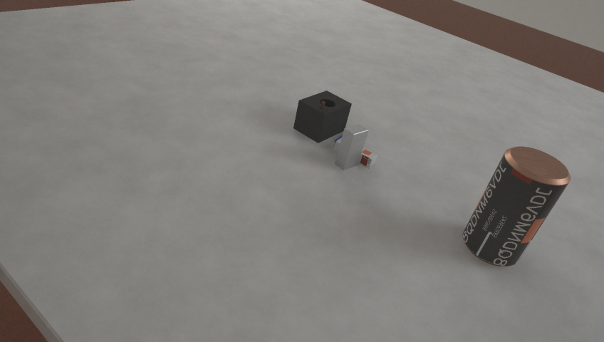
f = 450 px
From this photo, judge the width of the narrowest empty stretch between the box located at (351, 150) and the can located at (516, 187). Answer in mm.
162 mm.
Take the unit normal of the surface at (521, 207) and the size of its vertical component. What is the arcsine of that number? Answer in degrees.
0 deg.
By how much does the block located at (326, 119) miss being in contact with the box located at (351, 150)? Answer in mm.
51 mm.
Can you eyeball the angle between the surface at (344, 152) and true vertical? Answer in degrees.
1 deg.
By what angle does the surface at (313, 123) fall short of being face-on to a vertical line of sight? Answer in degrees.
90 deg.
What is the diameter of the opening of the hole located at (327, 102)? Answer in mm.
24 mm.
